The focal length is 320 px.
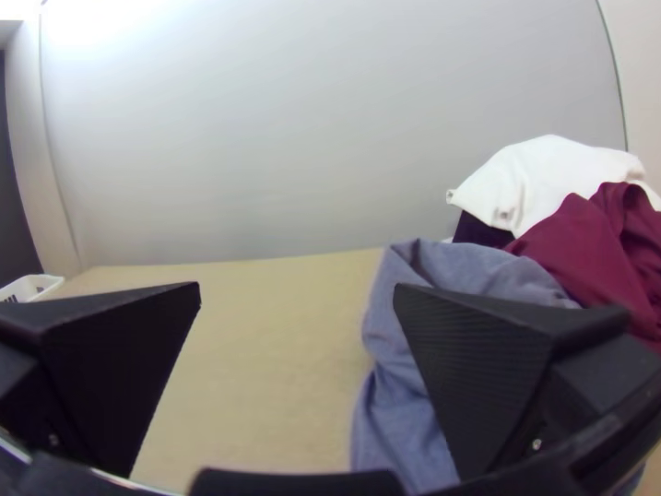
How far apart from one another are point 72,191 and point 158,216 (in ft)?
1.692

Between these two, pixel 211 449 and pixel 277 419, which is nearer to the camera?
pixel 211 449

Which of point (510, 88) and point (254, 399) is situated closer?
point (254, 399)

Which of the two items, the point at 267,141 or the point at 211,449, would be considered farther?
the point at 267,141

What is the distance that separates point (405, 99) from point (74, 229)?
50.98 inches

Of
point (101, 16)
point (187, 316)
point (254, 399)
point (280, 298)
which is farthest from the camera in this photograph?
point (101, 16)

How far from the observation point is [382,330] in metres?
0.262

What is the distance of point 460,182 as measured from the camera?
2.006ft

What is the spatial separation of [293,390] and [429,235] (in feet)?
1.596

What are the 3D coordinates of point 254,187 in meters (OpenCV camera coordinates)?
(-0.177, -0.141, 0.720)

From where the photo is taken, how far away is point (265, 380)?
300 mm

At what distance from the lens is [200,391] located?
0.945 feet

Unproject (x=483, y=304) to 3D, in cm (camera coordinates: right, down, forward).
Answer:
(3.6, 1.4, 6.8)

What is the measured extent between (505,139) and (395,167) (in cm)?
25.0

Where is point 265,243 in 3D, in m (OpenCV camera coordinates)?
(-0.160, -0.009, 0.768)

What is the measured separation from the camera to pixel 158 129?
0.722 m

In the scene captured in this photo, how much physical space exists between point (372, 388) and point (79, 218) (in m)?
1.245

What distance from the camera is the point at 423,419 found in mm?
205

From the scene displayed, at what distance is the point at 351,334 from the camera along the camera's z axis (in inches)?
13.88

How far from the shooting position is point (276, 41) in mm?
576

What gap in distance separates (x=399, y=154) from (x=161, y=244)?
0.718m

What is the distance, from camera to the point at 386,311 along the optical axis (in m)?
0.269

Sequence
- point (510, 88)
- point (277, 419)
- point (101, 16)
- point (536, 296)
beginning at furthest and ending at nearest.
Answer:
point (101, 16)
point (510, 88)
point (277, 419)
point (536, 296)
